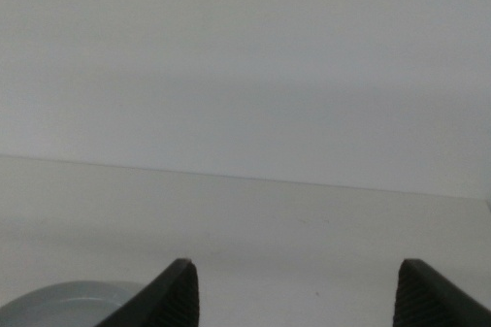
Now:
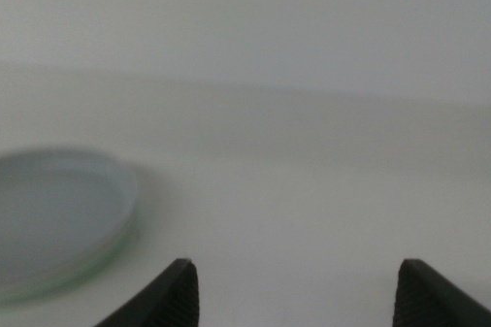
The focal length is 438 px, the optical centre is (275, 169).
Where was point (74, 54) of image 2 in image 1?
[93, 161]
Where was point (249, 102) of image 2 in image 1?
[257, 216]
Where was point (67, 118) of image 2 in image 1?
[90, 245]
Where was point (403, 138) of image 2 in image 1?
[401, 260]
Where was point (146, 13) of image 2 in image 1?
[160, 127]
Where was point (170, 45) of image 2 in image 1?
[182, 154]
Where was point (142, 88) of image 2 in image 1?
[157, 202]
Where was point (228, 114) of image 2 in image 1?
[238, 233]
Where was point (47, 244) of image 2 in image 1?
out of view
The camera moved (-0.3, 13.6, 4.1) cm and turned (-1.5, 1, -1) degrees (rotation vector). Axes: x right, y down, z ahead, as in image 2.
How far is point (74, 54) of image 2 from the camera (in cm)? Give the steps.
Match in image 1: (93, 161)
Lens distortion: small
Corrected for the turn = (93, 161) rotated by (1.5, -1, 1) degrees = (84, 146)
Disparity in y = 146 − 54 = 92 px
Pixels from centre = 146 − 169 = -23 px
Depth = (focal length × move down − pixels from centre × move ahead) / disparity = (438 × 13.6 − (-23) × 4.1) / 92 = (5956.8 − (-94.3)) / 92 = 6051.1 / 92 = 65.8 cm
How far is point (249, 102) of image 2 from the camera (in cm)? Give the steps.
Match in image 1: (257, 216)
Lens distortion: small
Corrected for the turn = (257, 216) rotated by (1.5, -1, 1) degrees = (249, 204)
Disparity in y = 204 − 102 = 102 px
Pixels from centre = 204 − 169 = 35 px
Depth = (focal length × move down − pixels from centre × move ahead) / disparity = (438 × 13.6 − 35 × 4.1) / 102 = (5956.8 − 143.5) / 102 = 5813.3 / 102 = 57.0 cm
